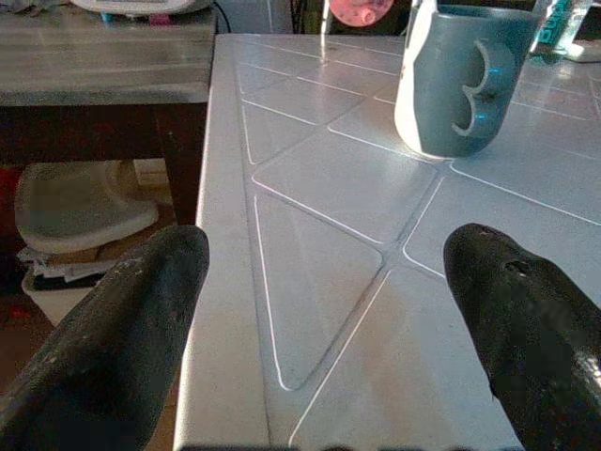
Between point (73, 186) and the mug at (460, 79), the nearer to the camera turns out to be the mug at (460, 79).
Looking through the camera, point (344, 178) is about 249 mm away.
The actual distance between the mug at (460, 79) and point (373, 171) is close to 77 mm.
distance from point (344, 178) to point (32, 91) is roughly 341 mm
